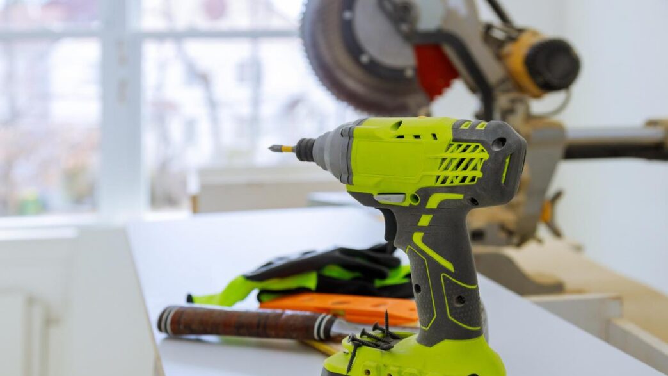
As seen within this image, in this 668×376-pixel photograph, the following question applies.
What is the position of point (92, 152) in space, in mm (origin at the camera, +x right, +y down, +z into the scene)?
(-962, -140, 2975)

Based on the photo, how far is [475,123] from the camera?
675mm

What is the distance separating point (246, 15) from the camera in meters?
2.99

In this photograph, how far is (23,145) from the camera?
2.92 metres

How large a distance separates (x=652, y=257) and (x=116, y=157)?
6.57 feet

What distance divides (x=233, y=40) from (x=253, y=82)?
0.19 metres

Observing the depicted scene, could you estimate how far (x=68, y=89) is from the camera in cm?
291

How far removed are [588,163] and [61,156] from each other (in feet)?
6.85

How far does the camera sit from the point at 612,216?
9.24 ft

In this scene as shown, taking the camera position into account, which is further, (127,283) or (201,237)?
(127,283)

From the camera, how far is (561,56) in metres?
1.55

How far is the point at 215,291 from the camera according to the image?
1.12 m

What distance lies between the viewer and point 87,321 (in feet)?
6.71

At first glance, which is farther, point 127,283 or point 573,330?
point 127,283

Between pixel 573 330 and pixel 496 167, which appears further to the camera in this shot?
pixel 573 330

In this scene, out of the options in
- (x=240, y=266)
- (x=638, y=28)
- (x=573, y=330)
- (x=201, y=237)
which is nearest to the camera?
(x=573, y=330)

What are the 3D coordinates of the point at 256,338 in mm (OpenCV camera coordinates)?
(-93, 181, 900)

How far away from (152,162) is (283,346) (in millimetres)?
2270

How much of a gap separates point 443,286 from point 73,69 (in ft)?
8.24

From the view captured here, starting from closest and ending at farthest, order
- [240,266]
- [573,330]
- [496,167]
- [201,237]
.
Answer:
[496,167] < [573,330] < [240,266] < [201,237]

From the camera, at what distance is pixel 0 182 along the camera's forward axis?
292cm

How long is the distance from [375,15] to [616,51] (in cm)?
152

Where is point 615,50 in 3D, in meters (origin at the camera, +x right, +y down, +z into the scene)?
(1.03, -0.50, 2.73)
